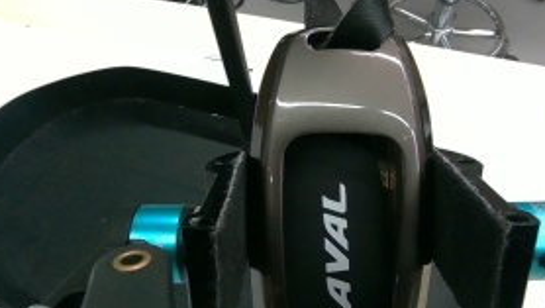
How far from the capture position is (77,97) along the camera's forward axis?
289 mm

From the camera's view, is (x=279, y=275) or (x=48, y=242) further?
(x=48, y=242)

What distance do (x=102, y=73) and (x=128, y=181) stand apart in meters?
0.073

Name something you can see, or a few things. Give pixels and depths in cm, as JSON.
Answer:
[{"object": "glossy brown-and-black car key fob", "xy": [340, 228], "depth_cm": 8.6}, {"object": "oval black tray", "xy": [63, 169], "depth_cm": 27.4}]

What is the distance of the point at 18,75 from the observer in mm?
327

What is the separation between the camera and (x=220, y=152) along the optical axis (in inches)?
10.69

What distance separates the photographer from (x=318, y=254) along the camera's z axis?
0.087 meters

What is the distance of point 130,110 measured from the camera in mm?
297

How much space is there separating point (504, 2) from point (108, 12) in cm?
150.7

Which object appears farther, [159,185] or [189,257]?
[159,185]

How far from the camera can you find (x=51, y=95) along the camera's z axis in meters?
0.281

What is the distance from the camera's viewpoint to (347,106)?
0.085 m

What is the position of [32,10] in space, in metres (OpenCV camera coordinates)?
(-0.224, -0.134, 0.413)

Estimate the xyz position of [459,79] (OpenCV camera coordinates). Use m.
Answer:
(0.143, -0.057, 0.320)

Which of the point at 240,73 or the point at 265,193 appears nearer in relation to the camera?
the point at 265,193

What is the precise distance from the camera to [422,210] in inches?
3.48

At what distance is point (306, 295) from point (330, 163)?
2.8 centimetres
